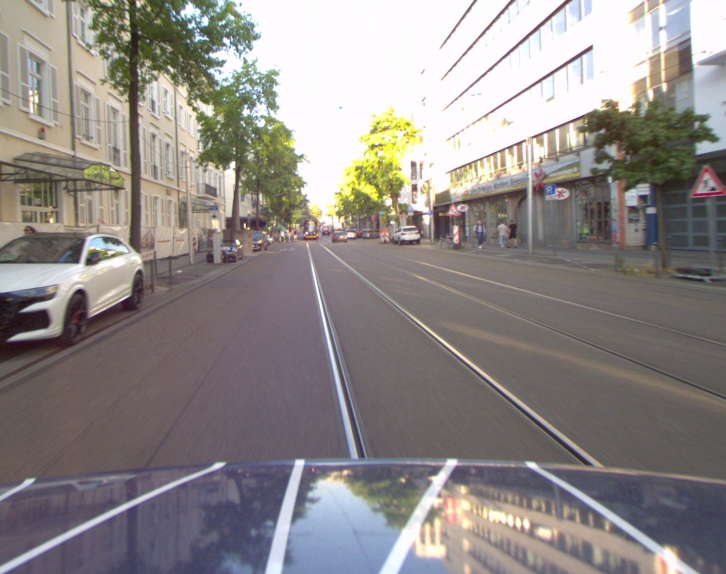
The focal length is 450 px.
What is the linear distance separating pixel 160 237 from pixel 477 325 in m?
21.1

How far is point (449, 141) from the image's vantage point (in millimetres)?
43763

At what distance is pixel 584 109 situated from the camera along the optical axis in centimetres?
2265

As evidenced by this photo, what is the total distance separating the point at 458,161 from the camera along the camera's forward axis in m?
40.6

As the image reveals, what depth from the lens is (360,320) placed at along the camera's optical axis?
845 centimetres

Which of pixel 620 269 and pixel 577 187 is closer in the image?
pixel 620 269

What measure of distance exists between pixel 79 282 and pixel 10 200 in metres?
8.87

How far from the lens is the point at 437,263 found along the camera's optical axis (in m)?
20.0

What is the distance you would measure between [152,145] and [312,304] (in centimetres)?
2075

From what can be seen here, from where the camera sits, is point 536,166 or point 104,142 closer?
point 104,142

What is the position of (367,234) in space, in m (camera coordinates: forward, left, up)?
(70.74, -0.10, 8.40)

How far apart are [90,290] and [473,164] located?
34.9 metres

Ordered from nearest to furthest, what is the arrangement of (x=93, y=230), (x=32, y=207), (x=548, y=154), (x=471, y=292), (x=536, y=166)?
(x=471, y=292) → (x=32, y=207) → (x=93, y=230) → (x=548, y=154) → (x=536, y=166)

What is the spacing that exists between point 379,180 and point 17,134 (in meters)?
39.0

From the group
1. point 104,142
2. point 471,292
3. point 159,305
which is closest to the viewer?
point 159,305

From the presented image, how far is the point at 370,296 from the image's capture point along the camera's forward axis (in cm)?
1121

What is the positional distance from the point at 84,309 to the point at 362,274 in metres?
10.6

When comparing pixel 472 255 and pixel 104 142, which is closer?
pixel 104 142

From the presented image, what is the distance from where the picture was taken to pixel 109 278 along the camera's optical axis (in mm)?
7755

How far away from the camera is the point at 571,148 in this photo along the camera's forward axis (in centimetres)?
2218

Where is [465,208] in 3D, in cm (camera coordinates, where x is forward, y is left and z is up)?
(3997, -850, 691)

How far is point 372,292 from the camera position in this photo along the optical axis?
12.1 metres

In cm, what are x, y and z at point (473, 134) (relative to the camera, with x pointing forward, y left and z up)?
(3657, -855, 1232)
